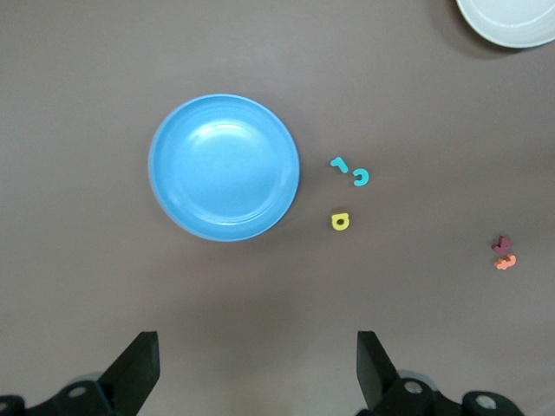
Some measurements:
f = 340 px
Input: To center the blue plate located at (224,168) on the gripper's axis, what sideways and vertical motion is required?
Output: Move the gripper 67 millimetres left and 95 millimetres up.
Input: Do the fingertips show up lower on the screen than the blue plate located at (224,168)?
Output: Yes.
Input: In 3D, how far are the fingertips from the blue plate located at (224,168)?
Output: Looks like 328 millimetres.
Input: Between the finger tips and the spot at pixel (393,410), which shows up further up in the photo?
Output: In the photo, the finger tips appear further up.
